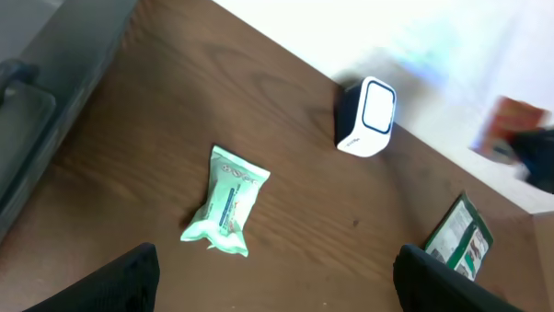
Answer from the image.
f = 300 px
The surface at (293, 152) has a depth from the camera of 0.490 meters.
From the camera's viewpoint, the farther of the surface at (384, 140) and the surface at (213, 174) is the surface at (384, 140).
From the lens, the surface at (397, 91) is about 0.604 meters away.
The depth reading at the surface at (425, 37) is 0.489 meters.
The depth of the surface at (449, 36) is 0.480 meters.
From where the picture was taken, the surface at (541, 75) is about 0.510 meters away.
